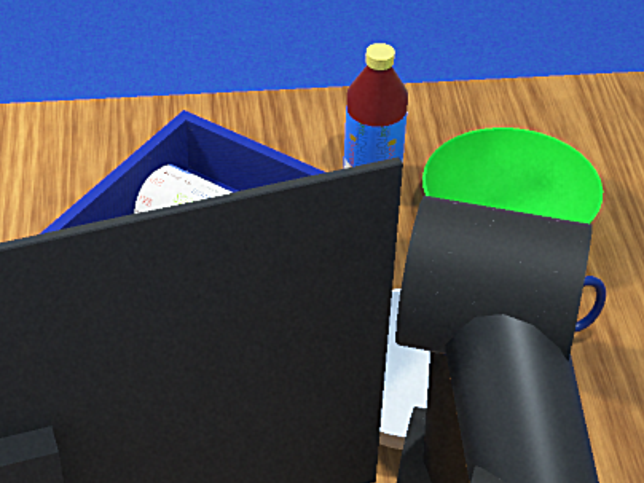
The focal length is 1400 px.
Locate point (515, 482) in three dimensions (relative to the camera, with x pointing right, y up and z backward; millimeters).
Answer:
(108, -135, -790)

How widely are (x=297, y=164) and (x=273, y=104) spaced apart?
0.713ft

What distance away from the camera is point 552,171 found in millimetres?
1609

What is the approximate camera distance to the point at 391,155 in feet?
5.118

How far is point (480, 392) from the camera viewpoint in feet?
2.681

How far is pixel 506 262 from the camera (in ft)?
2.715

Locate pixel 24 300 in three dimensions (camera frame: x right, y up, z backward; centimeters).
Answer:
(-19.6, -3.9, -91.3)

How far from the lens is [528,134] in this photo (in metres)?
1.612

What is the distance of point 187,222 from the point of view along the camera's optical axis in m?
0.915

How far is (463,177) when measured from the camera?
5.282 ft

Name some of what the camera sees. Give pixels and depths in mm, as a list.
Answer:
- bowl (515, 174): 1622 mm
- bottle (375, 110): 1512 mm

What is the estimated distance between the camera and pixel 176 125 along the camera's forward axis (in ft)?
5.179
